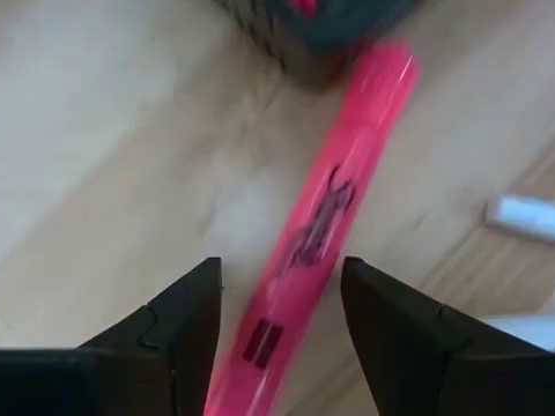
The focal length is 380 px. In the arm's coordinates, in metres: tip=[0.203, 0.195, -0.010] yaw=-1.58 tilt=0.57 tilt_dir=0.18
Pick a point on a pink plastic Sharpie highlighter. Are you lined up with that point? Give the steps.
Pink plastic Sharpie highlighter: pixel (295, 277)
Going straight down, the gripper lands at: (284, 276)
Offset right in the picture ≈ 0.003 m
Offset up in the picture ≈ 0.000 m
Picture right, in the arm's axes = (cos(yaw), sin(yaw)) = (cos(-1.58), sin(-1.58)) = (-0.009, -1.000)
Picture up, in the arm's axes = (-sin(yaw), cos(yaw)) = (1.000, -0.009)
Move = offset right * picture right + offset up * picture up = 0.003 * (-0.009, -1.000) + 0.000 * (1.000, -0.009) = (0.000, -0.003) m
New position = tip + move = (0.203, 0.195) + (0.000, -0.003) = (0.203, 0.192) m
Distance to move = sqrt(0.000^2 + (-0.003)^2) = 0.003 m
Lined up (within 0.02 m)? 0.003 < 0.02, so yes
